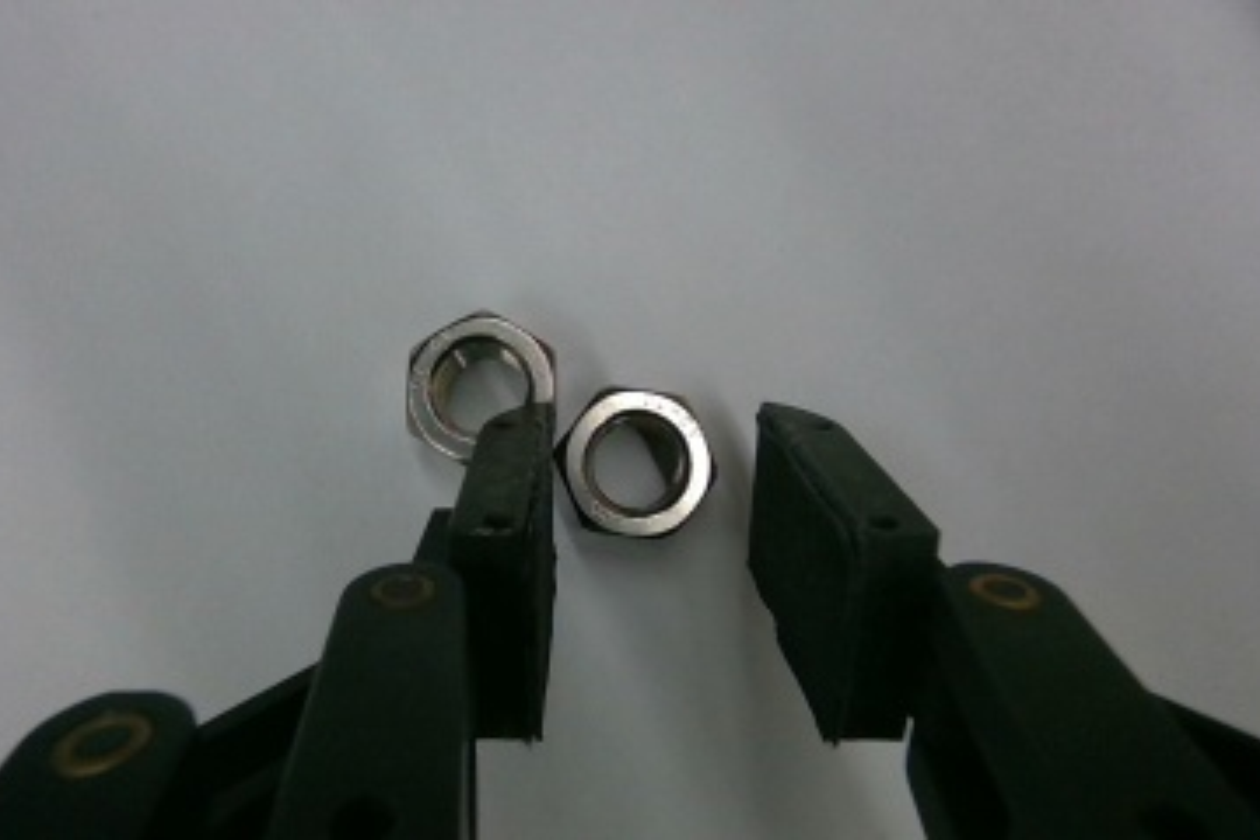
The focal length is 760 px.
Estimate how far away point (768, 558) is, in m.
0.09
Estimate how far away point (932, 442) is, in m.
0.12
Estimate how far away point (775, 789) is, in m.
0.11
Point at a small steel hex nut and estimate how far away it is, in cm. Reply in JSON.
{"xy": [656, 411], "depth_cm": 9.3}
